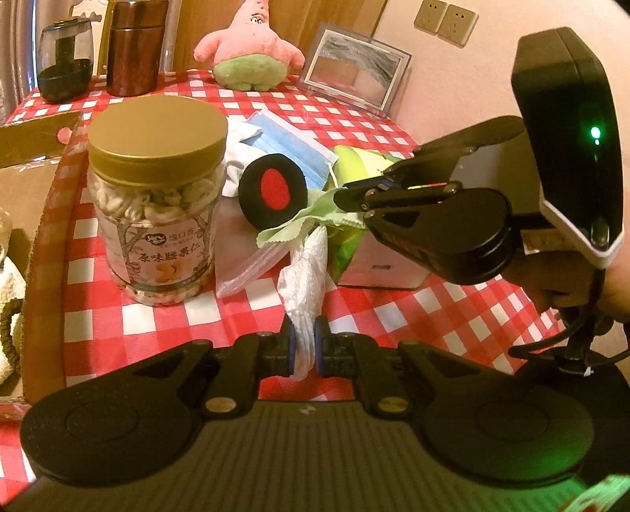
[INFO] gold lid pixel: x=157, y=141
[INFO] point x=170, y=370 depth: 7.3 cm
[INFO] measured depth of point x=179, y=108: 16.5 cm
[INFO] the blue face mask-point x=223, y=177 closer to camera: Point x=223, y=177
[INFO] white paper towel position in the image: x=307, y=272
